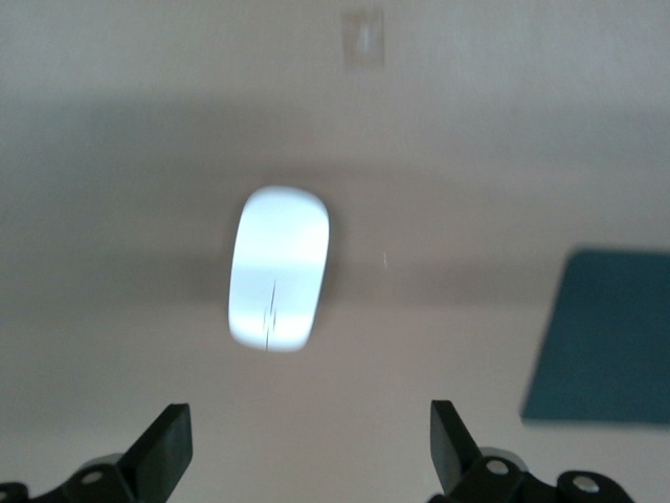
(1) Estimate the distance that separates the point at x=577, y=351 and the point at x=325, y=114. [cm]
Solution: Around 26.0 cm
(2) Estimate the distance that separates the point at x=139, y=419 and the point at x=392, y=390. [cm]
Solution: Around 20.8 cm
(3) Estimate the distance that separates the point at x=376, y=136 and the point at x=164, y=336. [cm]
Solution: Around 20.9 cm
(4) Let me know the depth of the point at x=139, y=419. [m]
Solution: Around 0.330 m
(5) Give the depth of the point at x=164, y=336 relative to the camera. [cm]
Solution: Around 30.0 cm
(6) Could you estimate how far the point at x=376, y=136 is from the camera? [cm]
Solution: Around 24.8 cm
